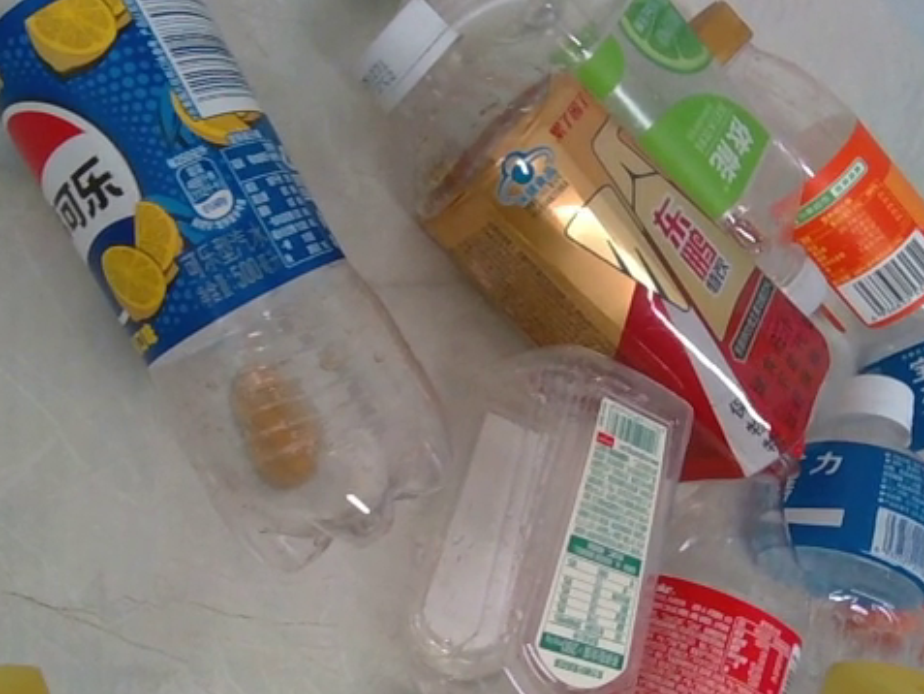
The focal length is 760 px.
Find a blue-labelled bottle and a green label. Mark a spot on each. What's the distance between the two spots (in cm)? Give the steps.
Blue-labelled bottle: pixel (188, 241), depth ≈ 16.5 cm
Green label: pixel (599, 547), depth ≈ 20.5 cm
Offset in the image plane ≈ 12.2 cm
Depth offset = 20.5 − 16.5 = 4.0 cm
Distance = √(offset in the image plane² + depth offset²) = √(12.2² + 4.0²) = 12.8 cm
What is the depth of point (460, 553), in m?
0.214
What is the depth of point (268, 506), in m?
0.174
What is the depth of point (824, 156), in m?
0.298
